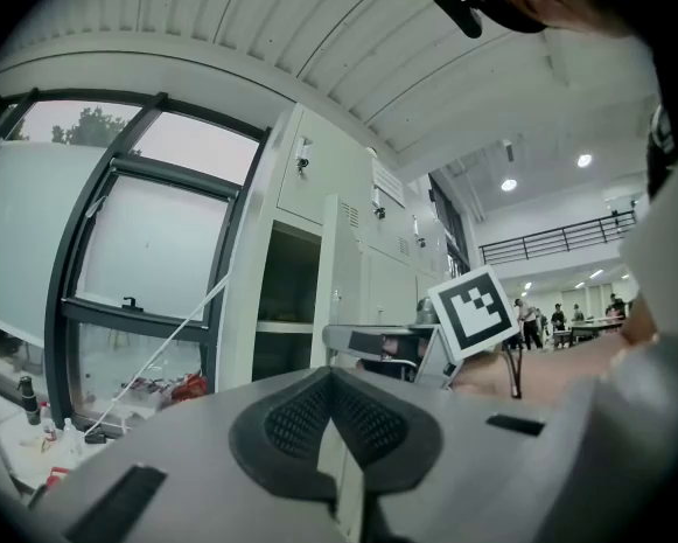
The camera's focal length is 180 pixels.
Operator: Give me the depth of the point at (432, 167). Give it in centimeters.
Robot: 153.8 centimeters
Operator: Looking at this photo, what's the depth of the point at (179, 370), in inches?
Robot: 26.6 inches
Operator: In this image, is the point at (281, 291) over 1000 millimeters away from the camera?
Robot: No
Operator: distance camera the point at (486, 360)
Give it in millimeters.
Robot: 129 millimeters
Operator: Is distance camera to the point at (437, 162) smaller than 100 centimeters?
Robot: No
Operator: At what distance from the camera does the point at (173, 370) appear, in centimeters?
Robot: 65.3 centimeters
